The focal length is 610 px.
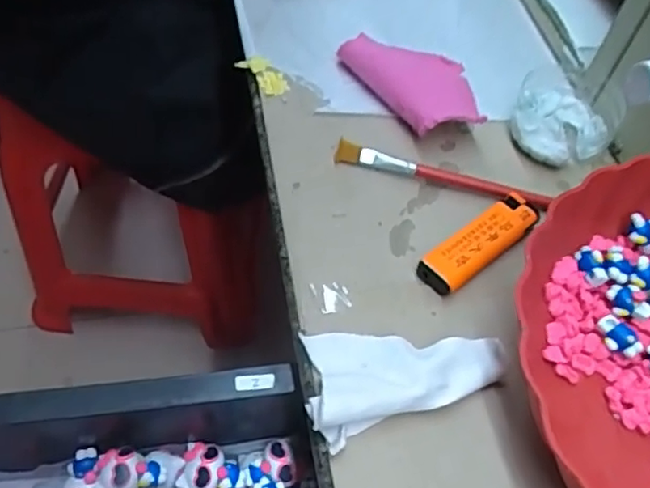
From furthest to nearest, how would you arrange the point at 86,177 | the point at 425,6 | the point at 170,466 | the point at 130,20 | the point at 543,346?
the point at 86,177 > the point at 130,20 > the point at 425,6 > the point at 170,466 > the point at 543,346

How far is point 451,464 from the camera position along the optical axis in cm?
27.4

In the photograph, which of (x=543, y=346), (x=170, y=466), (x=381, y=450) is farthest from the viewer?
(x=170, y=466)

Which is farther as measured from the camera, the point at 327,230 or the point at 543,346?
the point at 327,230

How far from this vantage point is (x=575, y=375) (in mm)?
298

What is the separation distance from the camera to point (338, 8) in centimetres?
46.4

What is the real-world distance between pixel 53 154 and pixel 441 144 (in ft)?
1.96

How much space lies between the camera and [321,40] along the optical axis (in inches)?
17.26

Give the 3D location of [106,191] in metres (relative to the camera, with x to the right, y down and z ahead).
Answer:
(-0.426, -0.102, 1.201)

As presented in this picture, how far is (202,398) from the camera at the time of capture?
12.35 inches

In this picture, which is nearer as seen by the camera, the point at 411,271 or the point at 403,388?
the point at 403,388

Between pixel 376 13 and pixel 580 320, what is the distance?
27.7 centimetres

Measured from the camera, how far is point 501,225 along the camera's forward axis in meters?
0.34

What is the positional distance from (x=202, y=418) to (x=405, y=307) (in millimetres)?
133

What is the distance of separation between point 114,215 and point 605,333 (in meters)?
1.06

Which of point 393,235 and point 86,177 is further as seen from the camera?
point 86,177

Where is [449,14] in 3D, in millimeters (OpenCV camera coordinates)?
(97, -178, 476)

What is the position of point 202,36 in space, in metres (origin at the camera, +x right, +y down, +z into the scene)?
(-0.125, -0.211, 0.628)

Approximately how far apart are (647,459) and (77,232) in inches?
44.09

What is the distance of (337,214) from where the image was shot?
1.145ft

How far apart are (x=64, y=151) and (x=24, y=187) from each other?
10.5 centimetres

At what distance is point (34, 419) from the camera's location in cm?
30.0

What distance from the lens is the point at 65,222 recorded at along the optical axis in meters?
1.19
